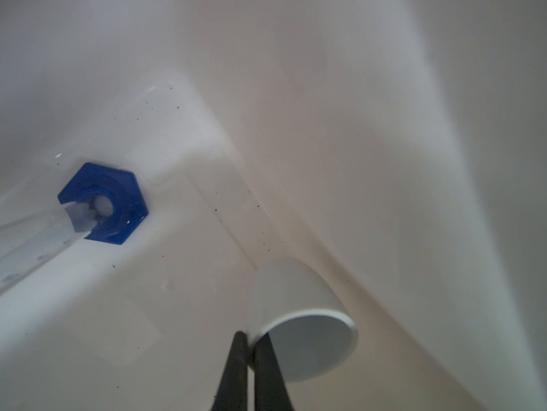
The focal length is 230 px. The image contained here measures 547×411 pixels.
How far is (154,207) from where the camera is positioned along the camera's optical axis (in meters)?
0.129

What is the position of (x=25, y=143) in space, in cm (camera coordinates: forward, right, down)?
(10.2, -12.2, -2.9)

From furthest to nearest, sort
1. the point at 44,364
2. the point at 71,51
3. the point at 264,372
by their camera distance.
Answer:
1. the point at 44,364
2. the point at 71,51
3. the point at 264,372

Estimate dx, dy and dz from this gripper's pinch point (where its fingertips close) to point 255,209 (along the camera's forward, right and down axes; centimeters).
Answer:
(5.7, -0.2, -5.1)

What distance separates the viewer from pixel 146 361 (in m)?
0.143

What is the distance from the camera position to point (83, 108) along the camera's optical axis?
10.7 cm

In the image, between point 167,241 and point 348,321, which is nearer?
point 348,321

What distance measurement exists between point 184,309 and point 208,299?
16 millimetres

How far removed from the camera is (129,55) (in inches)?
4.38

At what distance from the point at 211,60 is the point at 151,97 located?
0.037 metres

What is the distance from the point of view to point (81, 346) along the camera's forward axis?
5.09 inches

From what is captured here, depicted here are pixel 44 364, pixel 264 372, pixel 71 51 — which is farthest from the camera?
pixel 44 364

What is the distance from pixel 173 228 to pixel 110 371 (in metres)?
0.100

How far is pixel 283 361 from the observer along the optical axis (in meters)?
0.100

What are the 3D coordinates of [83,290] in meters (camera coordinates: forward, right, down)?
(0.124, -0.113, 0.047)

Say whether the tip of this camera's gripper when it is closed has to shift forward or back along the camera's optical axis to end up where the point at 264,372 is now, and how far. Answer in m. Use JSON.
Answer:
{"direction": "back", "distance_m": 0.023}

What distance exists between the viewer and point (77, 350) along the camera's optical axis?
129 mm

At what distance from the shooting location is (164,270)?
0.138 metres

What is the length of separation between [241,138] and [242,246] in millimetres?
65

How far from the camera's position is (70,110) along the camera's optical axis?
105 mm

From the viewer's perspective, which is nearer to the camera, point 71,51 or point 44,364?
point 71,51

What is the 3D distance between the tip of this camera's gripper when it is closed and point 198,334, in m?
0.079

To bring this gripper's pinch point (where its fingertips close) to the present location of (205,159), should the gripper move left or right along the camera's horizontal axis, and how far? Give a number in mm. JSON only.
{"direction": "left", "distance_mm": 30}

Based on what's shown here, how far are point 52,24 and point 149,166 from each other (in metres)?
0.071

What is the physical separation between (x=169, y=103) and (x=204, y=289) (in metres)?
0.108

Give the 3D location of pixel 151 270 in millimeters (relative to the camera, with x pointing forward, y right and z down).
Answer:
(135, -77, 38)
